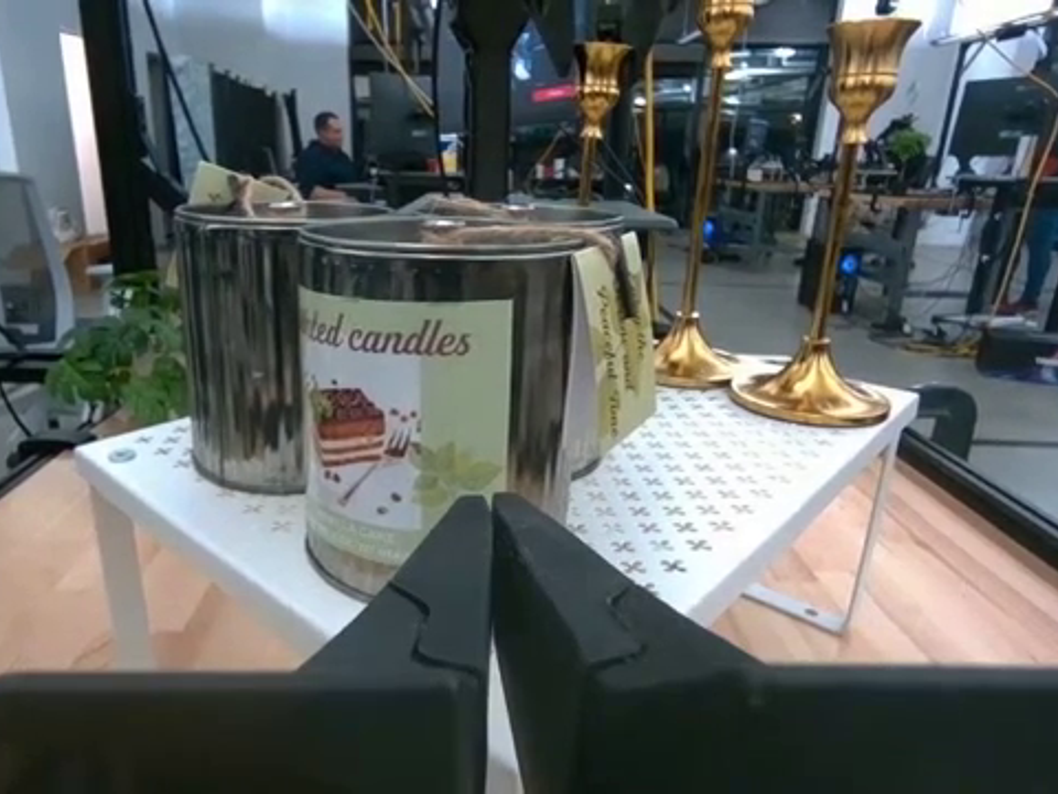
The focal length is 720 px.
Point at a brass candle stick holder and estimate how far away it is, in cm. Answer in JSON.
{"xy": [805, 395], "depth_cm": 31.6}
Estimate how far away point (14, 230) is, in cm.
223.2
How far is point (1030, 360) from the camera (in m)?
3.519
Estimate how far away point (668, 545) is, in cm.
21.0
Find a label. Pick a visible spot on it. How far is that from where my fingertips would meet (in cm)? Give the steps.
Where the fingertips would meet: pixel (492, 522), depth ≈ 10.9 cm
Label: pixel (408, 362), depth ≈ 15.6 cm
Ahead = object depth - fingertip depth = 15.6 - 10.9 = 4.7 cm
Right of the fingertips ≈ -1.4 cm
Down from the fingertips ≈ -2.7 cm
Total distance = √(ahead² + right² + down²) = √(4.7² + (-1.4)² + (-2.7)²) = 5.6 cm
